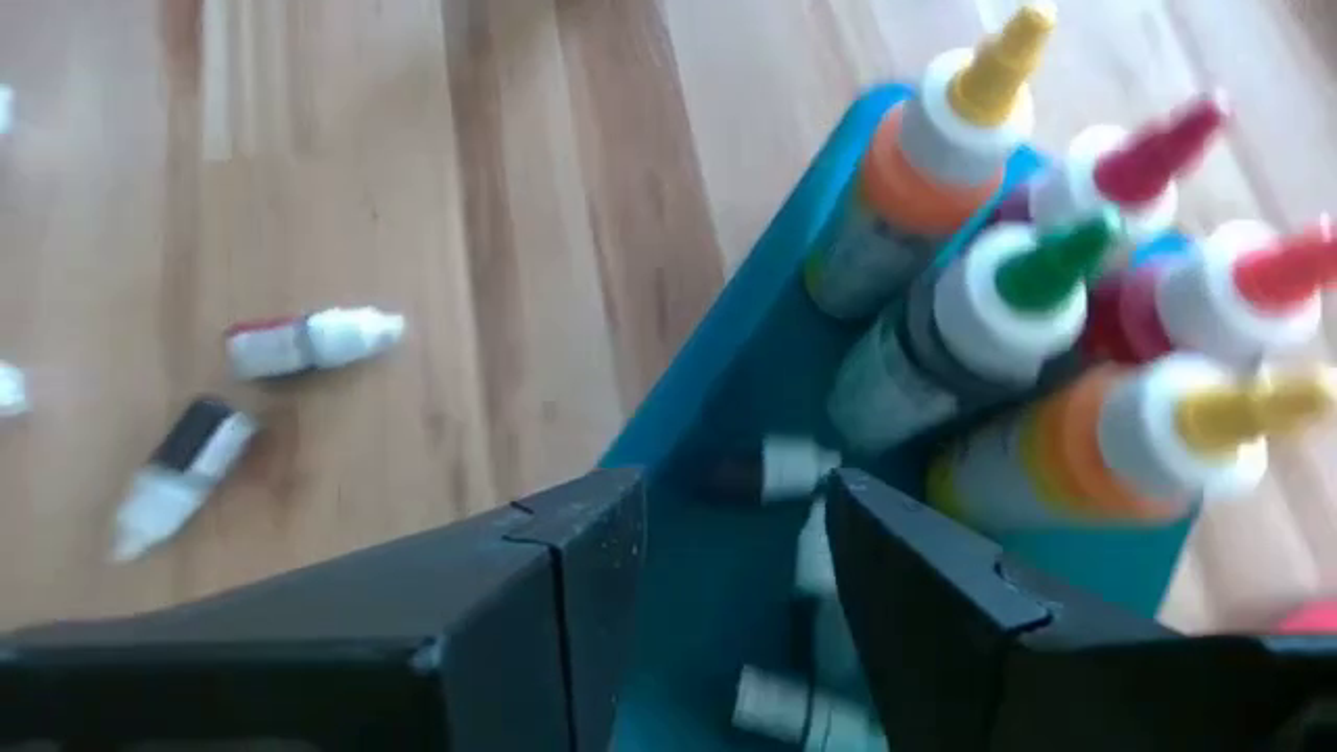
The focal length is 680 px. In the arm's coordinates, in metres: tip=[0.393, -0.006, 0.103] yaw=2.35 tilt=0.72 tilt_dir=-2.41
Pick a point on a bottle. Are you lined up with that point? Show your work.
Bottle: at (949, 136)
Going straight down, the gripper lands at: (700, 557)
Offset right in the image ≈ 0.050 m
Offset up in the image ≈ 0.083 m
Image right, in the arm's axes = (cos(yaw), sin(yaw)) = (cos(2.35), sin(2.35)) = (-0.703, 0.711)
Image up, in the arm's axes = (-sin(yaw), cos(yaw)) = (-0.711, -0.703)
Move = offset right × image right + offset up × image up = 0.050 × (-0.703, 0.711) + 0.083 × (-0.711, -0.703) = (-0.094, -0.023) m
Target = tip + move = (0.393, -0.006) + (-0.094, -0.023) = (0.299, -0.029) m
Length of the move = √((-0.094)² + (-0.023)²) = 0.097 m
Lined up (within 0.02 m)? 0.097 ≥ 0.02, so no
